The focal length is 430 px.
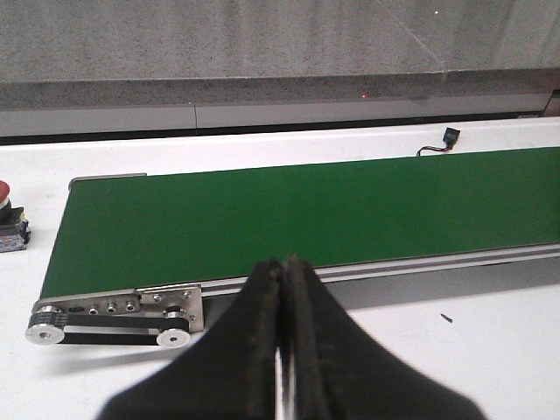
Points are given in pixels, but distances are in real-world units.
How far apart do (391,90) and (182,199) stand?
1.224 ft

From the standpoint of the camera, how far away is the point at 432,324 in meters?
0.426

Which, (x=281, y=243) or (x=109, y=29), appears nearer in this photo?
(x=281, y=243)

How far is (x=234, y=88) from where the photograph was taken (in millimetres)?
604

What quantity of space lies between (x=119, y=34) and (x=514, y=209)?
0.610 m

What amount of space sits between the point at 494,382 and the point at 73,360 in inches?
14.63

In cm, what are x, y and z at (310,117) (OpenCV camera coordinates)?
(4.6, -11.5, 67.3)

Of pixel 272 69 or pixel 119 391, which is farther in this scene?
pixel 272 69

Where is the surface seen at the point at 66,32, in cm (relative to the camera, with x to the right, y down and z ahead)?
(-33.3, -24.6, 67.5)

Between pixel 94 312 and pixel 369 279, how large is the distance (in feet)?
0.892

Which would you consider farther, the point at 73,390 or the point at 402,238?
the point at 402,238

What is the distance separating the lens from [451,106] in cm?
70.3

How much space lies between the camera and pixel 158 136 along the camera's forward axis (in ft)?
2.144

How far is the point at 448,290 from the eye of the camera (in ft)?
1.501

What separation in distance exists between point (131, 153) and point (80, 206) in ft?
0.633

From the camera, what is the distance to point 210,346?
2.88 inches

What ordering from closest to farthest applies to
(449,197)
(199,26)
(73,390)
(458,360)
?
(73,390)
(458,360)
(449,197)
(199,26)

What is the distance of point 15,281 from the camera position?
1.441ft

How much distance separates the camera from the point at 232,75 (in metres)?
0.596

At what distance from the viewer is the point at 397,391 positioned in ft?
0.195

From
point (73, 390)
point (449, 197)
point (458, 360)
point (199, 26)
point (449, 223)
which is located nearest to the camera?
point (73, 390)

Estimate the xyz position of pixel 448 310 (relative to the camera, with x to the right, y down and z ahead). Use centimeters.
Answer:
(17.0, 12.1, 43.9)

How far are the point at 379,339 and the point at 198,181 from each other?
24.5cm
